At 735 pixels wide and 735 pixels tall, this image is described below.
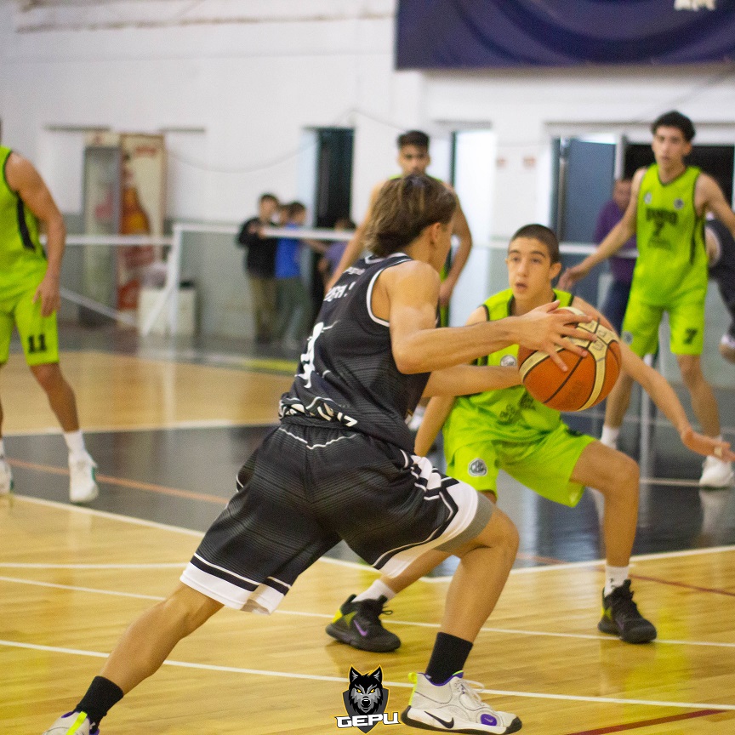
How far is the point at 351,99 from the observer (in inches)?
1284

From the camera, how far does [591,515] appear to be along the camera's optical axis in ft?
44.9

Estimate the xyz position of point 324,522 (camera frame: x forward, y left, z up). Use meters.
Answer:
(6.90, 0.11, -0.39)

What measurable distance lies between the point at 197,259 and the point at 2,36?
34.1 feet

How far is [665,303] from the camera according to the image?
603 inches

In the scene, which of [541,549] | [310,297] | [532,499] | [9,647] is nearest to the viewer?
[9,647]

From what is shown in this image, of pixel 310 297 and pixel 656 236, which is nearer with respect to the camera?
pixel 656 236

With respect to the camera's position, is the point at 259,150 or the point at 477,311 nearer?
the point at 477,311

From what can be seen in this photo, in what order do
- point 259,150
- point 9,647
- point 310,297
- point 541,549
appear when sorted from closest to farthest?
point 9,647
point 541,549
point 310,297
point 259,150

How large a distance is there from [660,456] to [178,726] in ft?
34.7

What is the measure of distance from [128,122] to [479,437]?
2857 cm

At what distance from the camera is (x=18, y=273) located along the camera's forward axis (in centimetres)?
1288

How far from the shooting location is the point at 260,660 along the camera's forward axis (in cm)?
848

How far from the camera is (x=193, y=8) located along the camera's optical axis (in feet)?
117

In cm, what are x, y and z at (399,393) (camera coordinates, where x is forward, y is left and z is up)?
(698, -8, -7)

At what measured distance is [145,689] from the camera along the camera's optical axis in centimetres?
781

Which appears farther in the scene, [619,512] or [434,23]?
[434,23]

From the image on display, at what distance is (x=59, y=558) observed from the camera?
11.0 m

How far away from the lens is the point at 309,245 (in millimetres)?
29433

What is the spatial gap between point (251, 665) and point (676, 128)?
6.87m

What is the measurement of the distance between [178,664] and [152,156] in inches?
1080

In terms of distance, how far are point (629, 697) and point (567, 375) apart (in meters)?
1.06

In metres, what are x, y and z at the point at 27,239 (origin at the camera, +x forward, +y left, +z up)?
(12.91, 1.60, 0.60)
